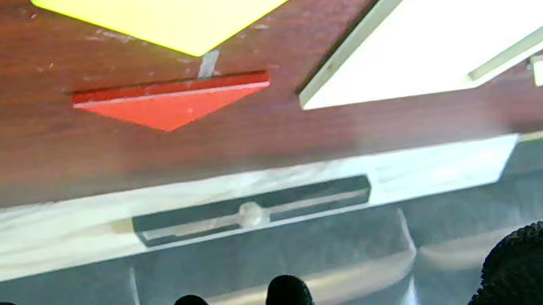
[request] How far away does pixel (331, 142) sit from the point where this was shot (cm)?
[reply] 58.4 centimetres
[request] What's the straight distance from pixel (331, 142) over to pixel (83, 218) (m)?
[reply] 0.355 metres
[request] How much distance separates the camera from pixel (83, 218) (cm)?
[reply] 57.5 centimetres
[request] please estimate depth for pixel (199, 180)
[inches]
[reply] 25.2 inches
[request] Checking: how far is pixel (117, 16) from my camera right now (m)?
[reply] 0.191 metres
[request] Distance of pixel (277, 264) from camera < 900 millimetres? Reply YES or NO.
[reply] YES
